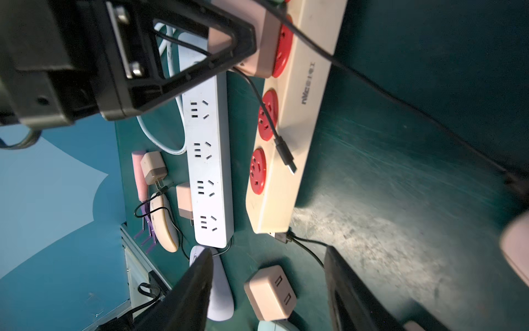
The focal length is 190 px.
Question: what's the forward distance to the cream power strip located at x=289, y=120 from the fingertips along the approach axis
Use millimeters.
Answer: 61

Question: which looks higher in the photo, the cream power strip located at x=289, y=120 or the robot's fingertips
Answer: the cream power strip located at x=289, y=120

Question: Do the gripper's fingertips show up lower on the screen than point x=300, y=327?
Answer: no

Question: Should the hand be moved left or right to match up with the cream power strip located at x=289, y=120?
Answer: right

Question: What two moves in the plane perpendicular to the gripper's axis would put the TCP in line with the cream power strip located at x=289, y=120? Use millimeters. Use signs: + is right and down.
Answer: (11, -52)

